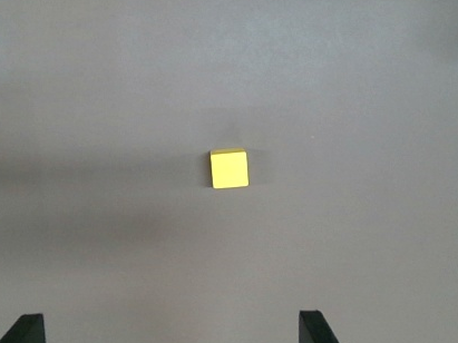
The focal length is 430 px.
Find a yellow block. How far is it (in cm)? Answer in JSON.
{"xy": [230, 169], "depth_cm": 60.3}
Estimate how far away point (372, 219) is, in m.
0.66
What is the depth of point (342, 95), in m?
0.63
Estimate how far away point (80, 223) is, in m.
0.67
